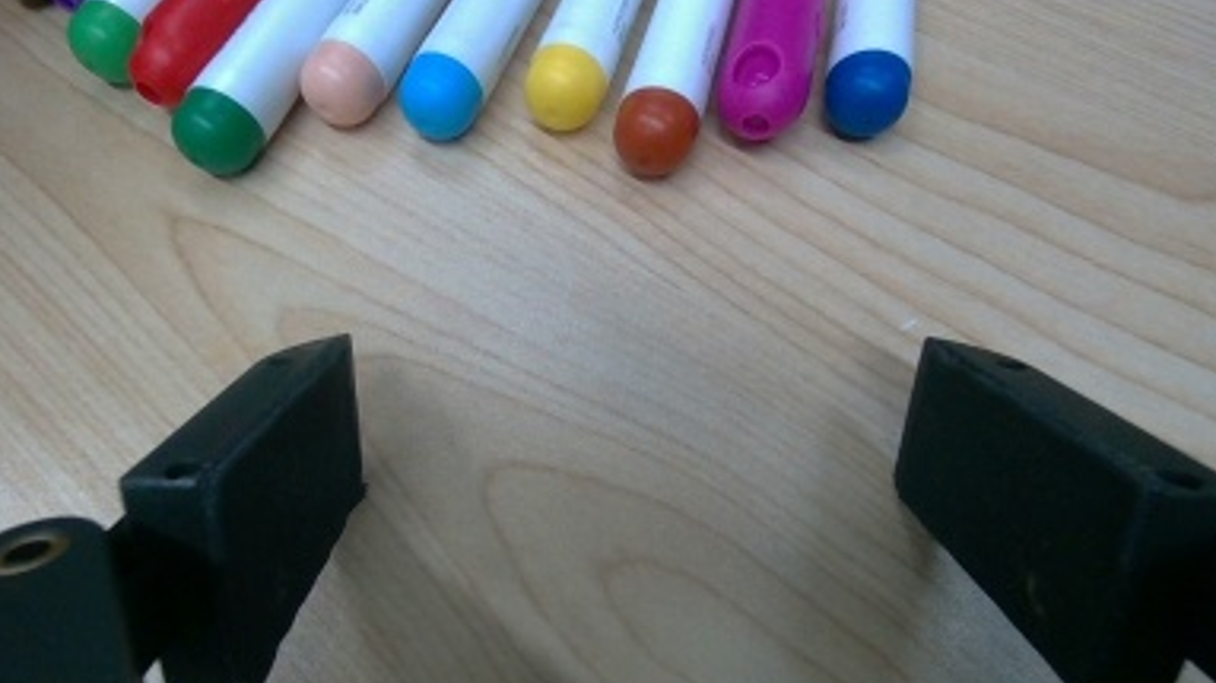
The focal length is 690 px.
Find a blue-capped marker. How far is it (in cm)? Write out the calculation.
Position in the image: (868, 84)
Opposite edges: (831, 49), (914, 54)
Span in pixels = √((914 − 831)² + (54 − 49)²) = 83 px
Real span ≈ 1.4 cm
Depth = focal length × real span / span in pixels = 690 × 1.4 / 83 = 11.6 cm
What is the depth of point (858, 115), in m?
0.126
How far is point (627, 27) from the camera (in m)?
0.133
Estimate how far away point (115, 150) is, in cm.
13.3
